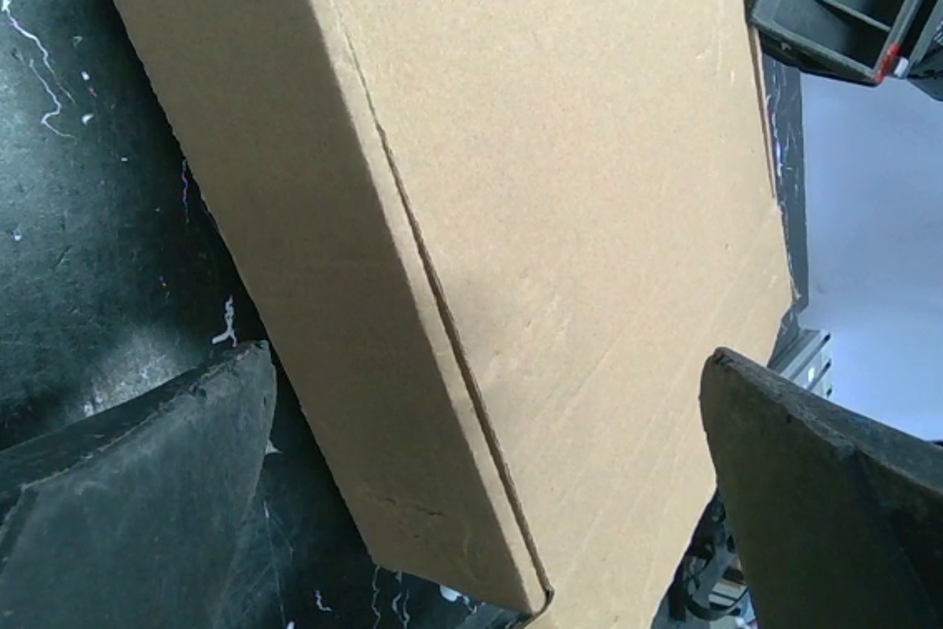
Operator: How far away is the box near (449, 50) from the hand's fingertips? I need it in centimetres.
Robot: 6.7
